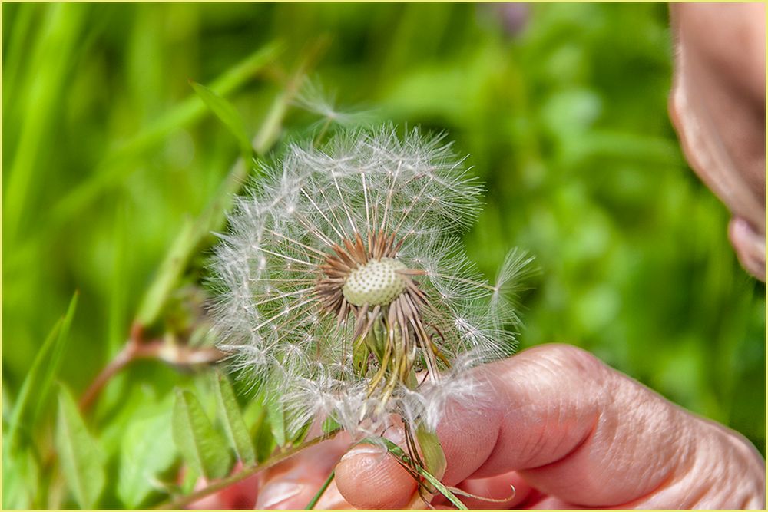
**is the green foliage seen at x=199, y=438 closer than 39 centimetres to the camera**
yep

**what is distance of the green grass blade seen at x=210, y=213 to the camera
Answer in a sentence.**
In this image, the depth of the green grass blade seen at x=210, y=213 is roughly 19.5 centimetres.

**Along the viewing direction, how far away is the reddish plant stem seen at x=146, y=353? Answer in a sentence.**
The estimated depth of the reddish plant stem seen at x=146, y=353 from the camera is 21.1 centimetres.

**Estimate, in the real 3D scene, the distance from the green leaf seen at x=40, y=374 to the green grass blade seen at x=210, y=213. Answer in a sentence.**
The distance separating the green leaf seen at x=40, y=374 and the green grass blade seen at x=210, y=213 is roughly 3.8 centimetres.

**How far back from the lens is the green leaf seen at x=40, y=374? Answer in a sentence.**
The green leaf seen at x=40, y=374 has a depth from the camera of 19.9 centimetres.

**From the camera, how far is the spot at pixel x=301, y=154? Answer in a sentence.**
The z-distance from the camera to the spot at pixel x=301, y=154 is 17.8 centimetres.

